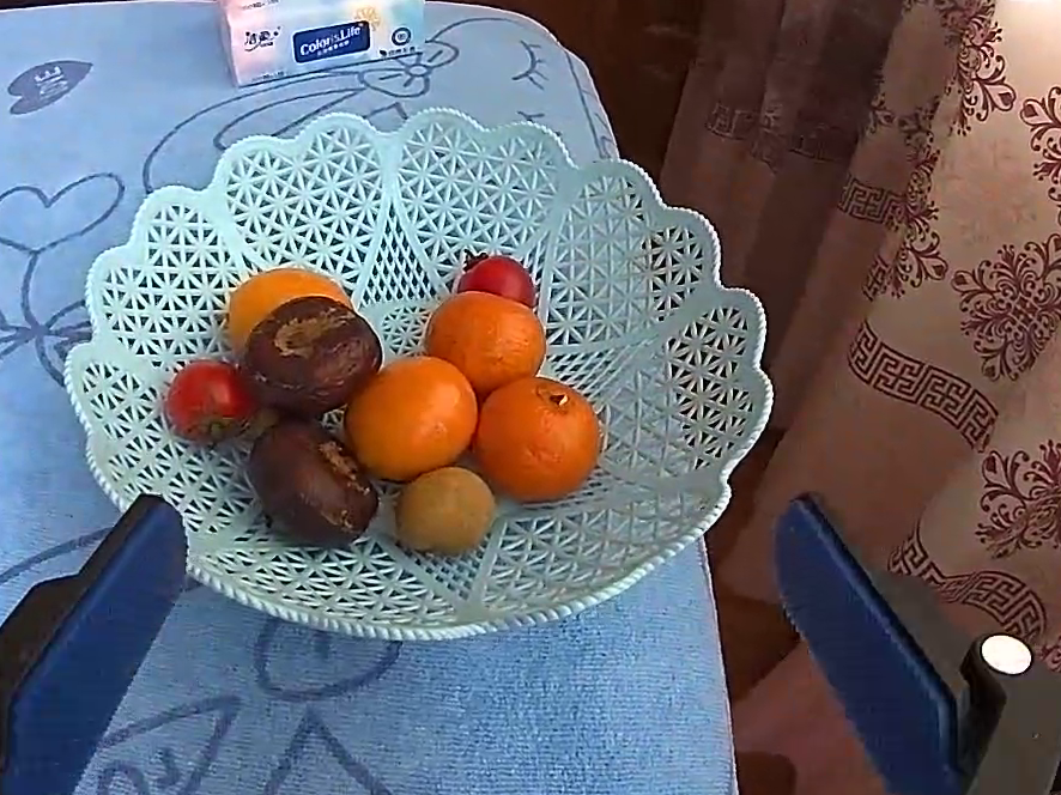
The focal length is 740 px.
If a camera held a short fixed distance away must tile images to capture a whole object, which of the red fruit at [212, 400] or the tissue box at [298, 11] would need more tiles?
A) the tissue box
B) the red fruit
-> A) the tissue box
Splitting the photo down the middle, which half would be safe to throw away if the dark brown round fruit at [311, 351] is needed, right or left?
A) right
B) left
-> A) right
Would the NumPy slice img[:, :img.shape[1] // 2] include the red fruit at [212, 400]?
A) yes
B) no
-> A) yes
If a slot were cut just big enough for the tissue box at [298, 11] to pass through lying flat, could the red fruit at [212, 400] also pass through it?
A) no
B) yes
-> B) yes
